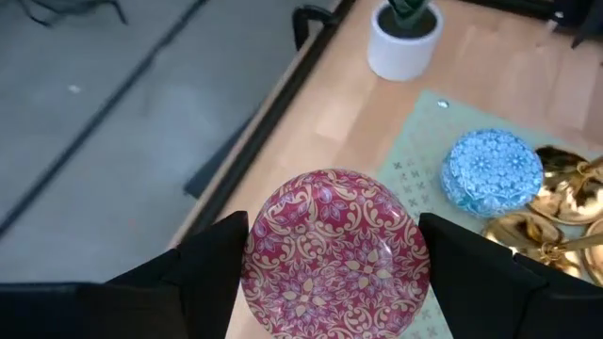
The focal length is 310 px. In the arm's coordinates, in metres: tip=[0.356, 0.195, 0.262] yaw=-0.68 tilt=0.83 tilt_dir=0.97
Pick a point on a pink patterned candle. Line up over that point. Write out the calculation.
Pink patterned candle: pixel (334, 250)
Where the gripper would land: (332, 225)
Error right in the image ≈ 0.000 m
Error up in the image ≈ -0.011 m
Image right, in the arm's axes = (cos(yaw), sin(yaw)) = (cos(-0.68), sin(-0.68)) = (0.778, -0.629)
Image up, in the arm's axes = (-sin(yaw), cos(yaw)) = (0.629, 0.778)
Move = error right · image right + error up · image up = 0.000 · (0.778, -0.629) + (-0.011) · (0.629, 0.778) = (-0.007, -0.009) m
New position = tip + move = (0.356, 0.195) + (-0.007, -0.009) = (0.349, 0.186) m
Length of the move = √((-0.007)² + (-0.009)²) = 0.011 m
Already lined up (within 0.02 m)? 0.011 < 0.02, so yes
